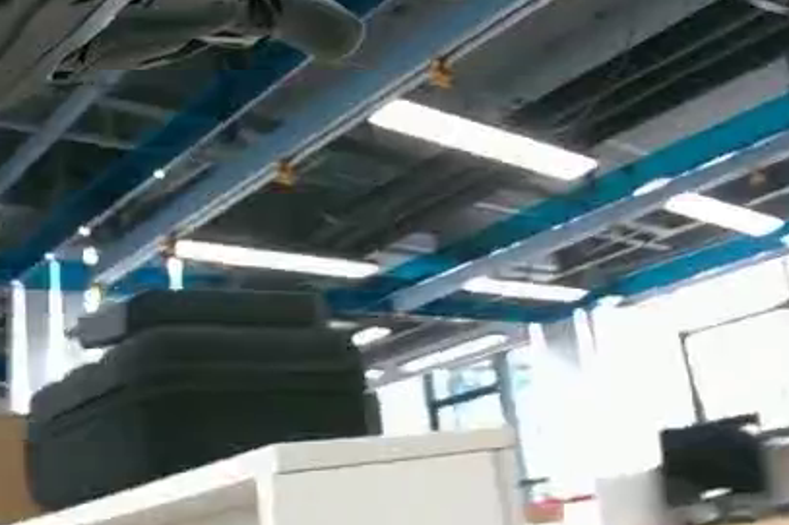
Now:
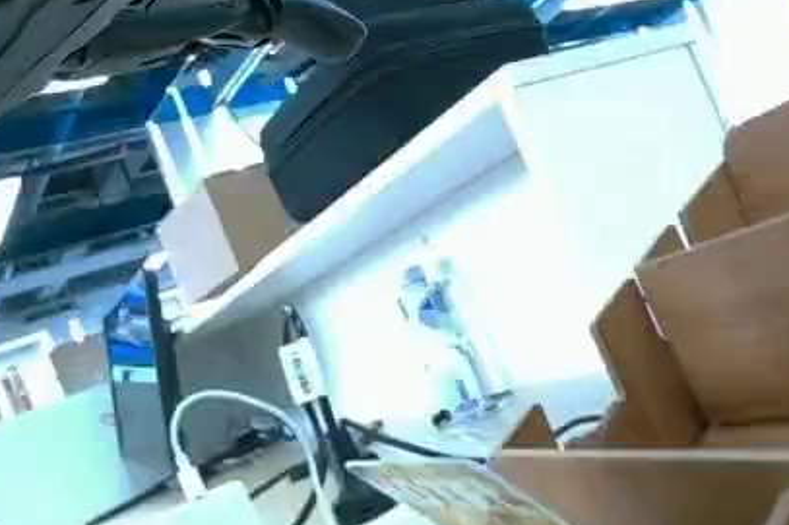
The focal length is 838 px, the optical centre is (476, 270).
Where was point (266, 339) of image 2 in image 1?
out of view
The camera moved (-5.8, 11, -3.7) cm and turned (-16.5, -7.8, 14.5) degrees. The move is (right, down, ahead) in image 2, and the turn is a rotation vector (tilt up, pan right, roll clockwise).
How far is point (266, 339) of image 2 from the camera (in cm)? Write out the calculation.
Same point in image 1: out of view, so can't triangulate
Estimated depth ~ 127.1 cm
